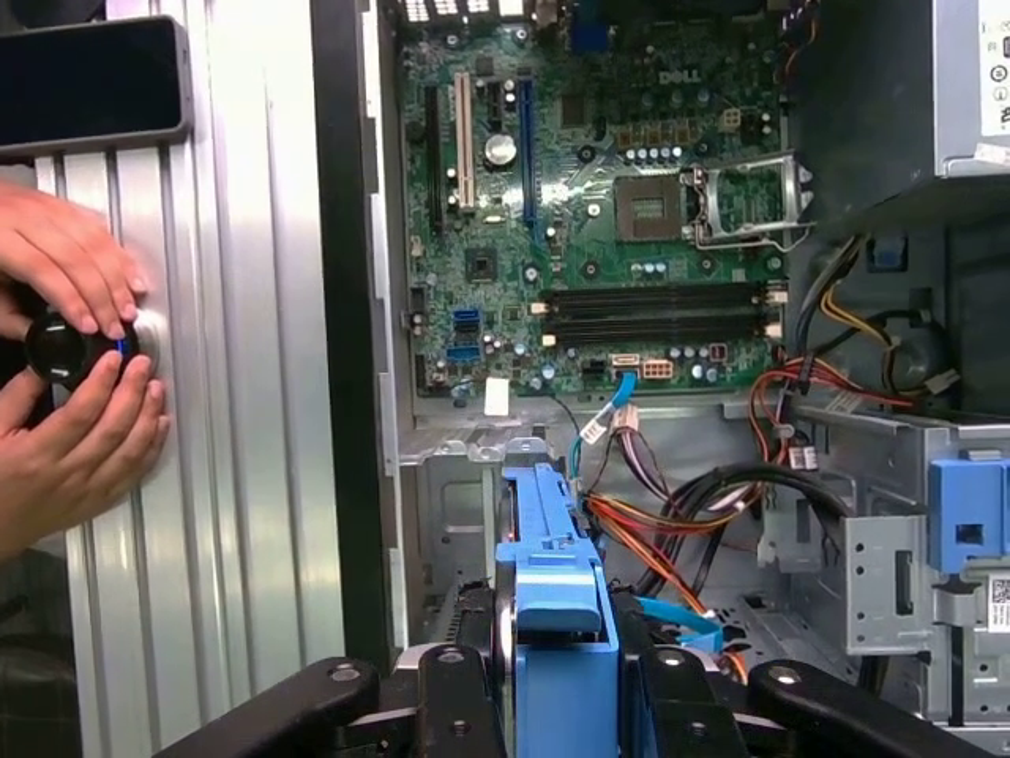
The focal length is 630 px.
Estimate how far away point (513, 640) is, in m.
0.124
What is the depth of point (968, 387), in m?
0.384
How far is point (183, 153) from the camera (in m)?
0.437
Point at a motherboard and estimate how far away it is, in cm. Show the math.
Location: (597, 172)
Opposite edges: (407, 212), (798, 202)
Span in pixels = √((798 − 407)² + (212 − 202)²) = 391 px
Physical span ≈ 24.6 cm
Distance from the camera = focal length × physical span ÷ span in pixels = 630 × 24.6 ÷ 391 = 39.6 cm
